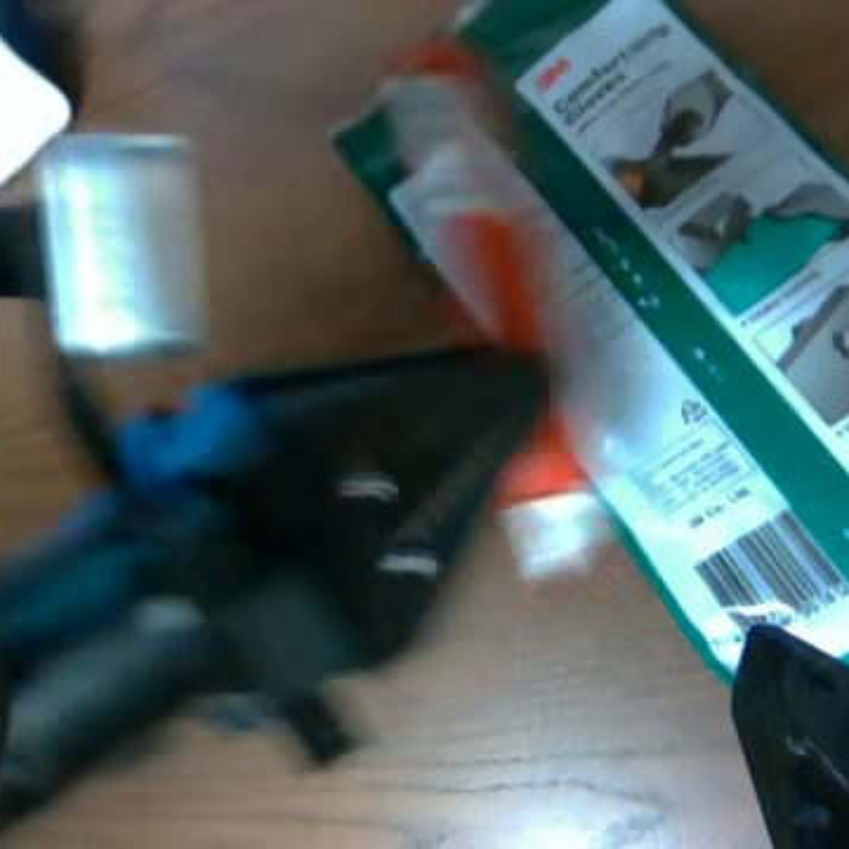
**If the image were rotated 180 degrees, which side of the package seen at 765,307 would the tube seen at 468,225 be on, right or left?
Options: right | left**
right

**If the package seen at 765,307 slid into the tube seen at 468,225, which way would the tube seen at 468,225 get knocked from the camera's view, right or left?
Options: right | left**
left

